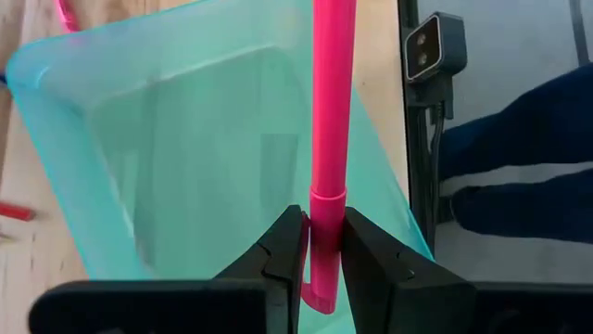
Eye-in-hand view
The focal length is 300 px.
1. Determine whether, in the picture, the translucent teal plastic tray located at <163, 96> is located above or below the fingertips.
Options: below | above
above
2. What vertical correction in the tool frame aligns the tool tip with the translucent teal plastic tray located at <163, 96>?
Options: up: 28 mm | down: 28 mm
up: 28 mm
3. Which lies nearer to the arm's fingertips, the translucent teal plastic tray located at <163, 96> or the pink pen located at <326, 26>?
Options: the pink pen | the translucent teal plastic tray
the pink pen
